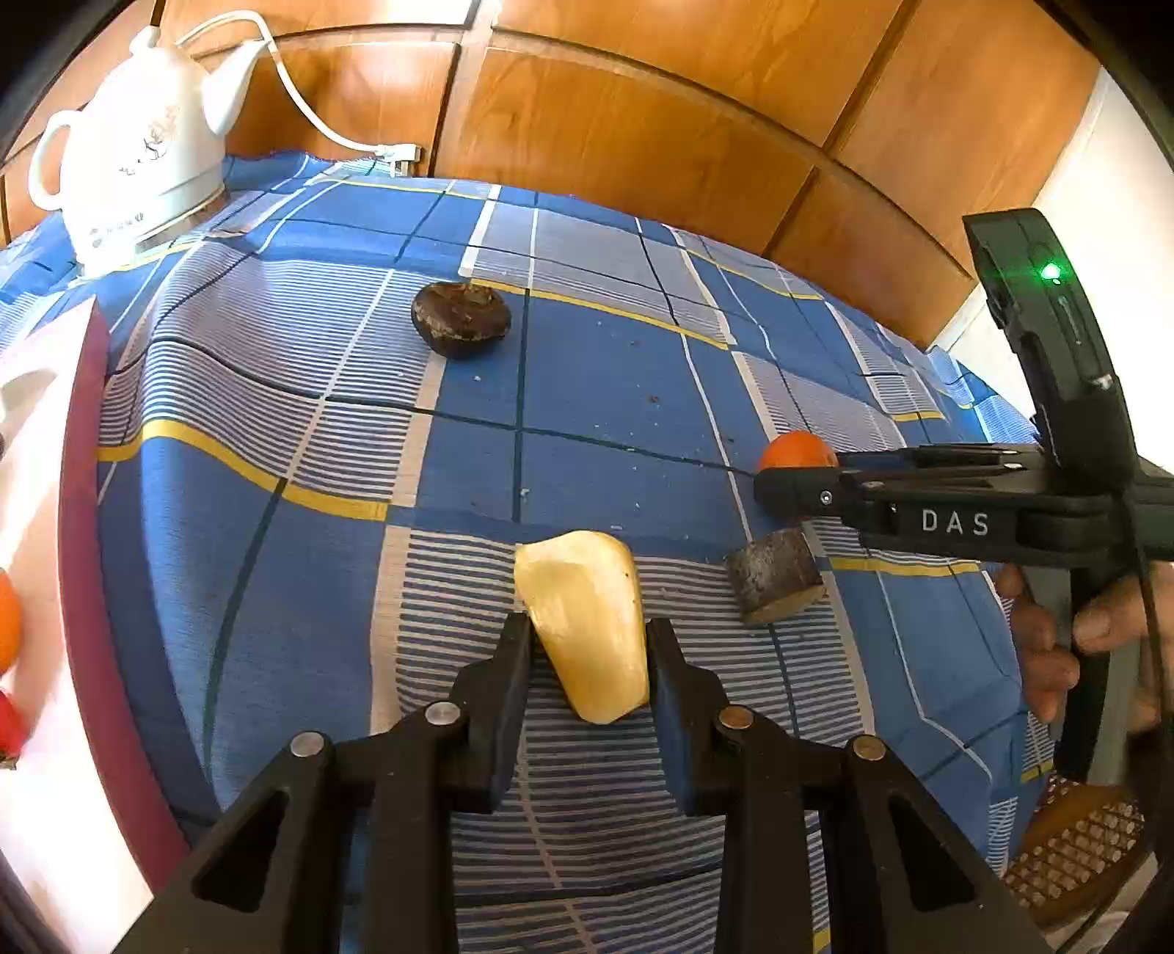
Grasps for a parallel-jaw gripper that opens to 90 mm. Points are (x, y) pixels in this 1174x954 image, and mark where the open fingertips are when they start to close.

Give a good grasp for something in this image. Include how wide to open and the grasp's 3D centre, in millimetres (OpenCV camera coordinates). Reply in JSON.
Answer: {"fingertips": [[723, 525], [806, 645]], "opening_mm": 53, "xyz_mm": [64, 26, 148]}

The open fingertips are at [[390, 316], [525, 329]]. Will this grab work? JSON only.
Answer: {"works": true}

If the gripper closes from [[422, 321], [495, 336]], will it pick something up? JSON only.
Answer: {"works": false, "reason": "too_narrow"}

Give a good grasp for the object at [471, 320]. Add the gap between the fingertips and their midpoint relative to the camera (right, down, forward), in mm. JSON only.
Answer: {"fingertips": [[372, 315], [547, 346]], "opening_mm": 82, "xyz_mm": [-55, -81, 184]}

